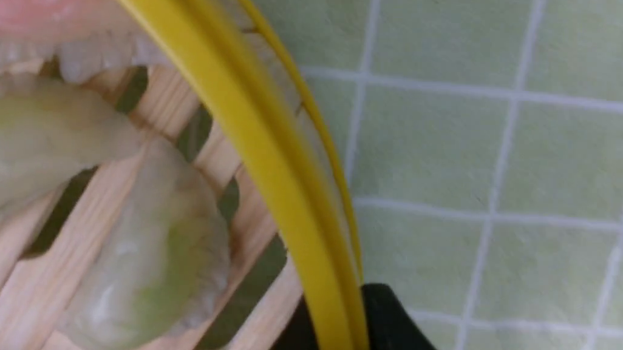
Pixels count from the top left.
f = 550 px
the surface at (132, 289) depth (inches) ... 4.4
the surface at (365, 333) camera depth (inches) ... 3.2
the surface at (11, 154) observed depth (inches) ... 4.2
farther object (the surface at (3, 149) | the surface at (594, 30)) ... surface at (594, 30)
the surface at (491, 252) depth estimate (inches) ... 7.1
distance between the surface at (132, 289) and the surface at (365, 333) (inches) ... 2.1
